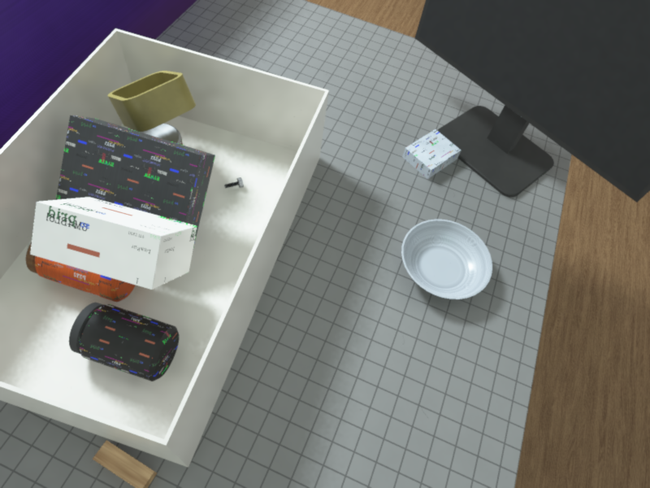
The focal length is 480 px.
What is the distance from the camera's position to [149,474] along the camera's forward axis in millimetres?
619

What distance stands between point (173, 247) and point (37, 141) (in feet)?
1.12

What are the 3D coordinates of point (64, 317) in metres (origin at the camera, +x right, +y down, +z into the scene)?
(-0.400, 0.113, 0.734)

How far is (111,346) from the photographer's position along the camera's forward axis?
0.64m

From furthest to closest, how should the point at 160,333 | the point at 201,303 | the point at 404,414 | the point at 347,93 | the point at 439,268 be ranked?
the point at 347,93
the point at 439,268
the point at 201,303
the point at 404,414
the point at 160,333

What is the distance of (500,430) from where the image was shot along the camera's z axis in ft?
2.34

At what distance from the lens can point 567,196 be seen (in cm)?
183.6

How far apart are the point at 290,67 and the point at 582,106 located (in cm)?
61.7

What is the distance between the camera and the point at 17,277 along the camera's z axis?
0.76 metres

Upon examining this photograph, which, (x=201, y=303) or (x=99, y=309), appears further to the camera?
(x=201, y=303)

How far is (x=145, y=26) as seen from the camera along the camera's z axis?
1157mm

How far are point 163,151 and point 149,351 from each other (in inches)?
11.60

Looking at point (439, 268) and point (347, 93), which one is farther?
point (347, 93)

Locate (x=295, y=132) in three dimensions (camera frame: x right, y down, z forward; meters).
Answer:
(-0.057, -0.216, 0.922)

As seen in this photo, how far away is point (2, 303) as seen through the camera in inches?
28.95

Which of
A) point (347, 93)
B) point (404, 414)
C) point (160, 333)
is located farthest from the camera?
point (347, 93)

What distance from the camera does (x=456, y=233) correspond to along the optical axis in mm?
871

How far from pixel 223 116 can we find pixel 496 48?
0.54 metres

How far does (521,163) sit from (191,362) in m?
0.76

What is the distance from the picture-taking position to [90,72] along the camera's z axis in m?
0.82

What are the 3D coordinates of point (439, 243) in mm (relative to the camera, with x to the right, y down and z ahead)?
(211, -1, 876)

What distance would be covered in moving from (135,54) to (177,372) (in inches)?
22.95
